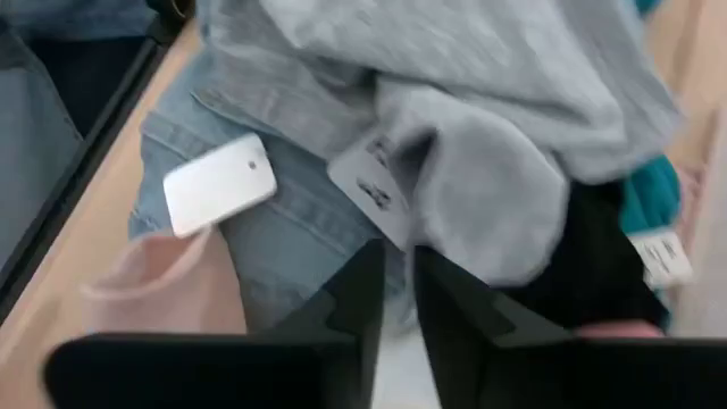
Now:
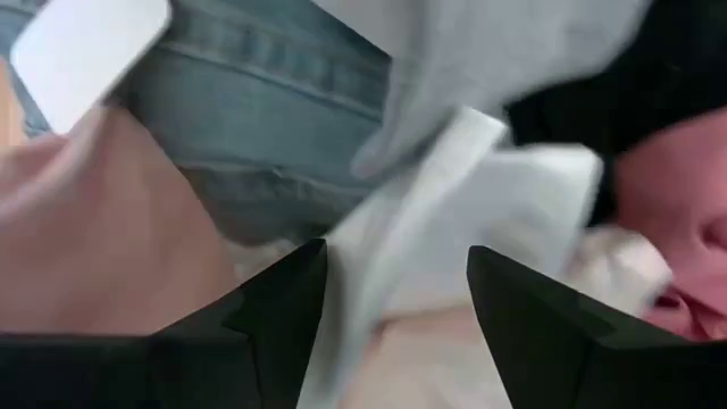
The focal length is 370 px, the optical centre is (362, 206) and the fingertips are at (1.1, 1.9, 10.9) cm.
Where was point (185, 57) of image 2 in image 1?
[273, 211]
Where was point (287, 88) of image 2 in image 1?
[329, 246]
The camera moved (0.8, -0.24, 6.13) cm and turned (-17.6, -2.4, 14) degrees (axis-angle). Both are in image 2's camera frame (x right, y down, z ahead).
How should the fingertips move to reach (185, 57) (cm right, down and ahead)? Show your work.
Same point in image 1: (273, 211)
Lens distortion: small
With the camera's turn undone = (273, 211) rotated by (17.6, 2.4, -14) degrees = (276, 116)
Shift in x = 276 - 185 = 91 px
Pixels from centre = 276 - 362 = -86 px
Depth = (focal length × move right - pixels from centre × move ahead) / shift = (370 × 0.8 - (-86) × 6.13) / 91 = (296 - (-527.18)) / 91 = 823.18 / 91 = 9.0 cm
Right of the camera = (x - centre x) × depth / focal length = (185 - 362) × 9.0 / 370 = -4.3 cm
Down from the camera = (y - centre y) × depth / focal length = (57 - 206) × 9.0 / 370 = -3.6 cm
Offset = (right, down, depth) - fingertips = (-4.3, -3.6, 9.0) - (1.1, 1.9, 10.9) = (-5.4, -5.5, -1.9) cm
Between the fingers? no
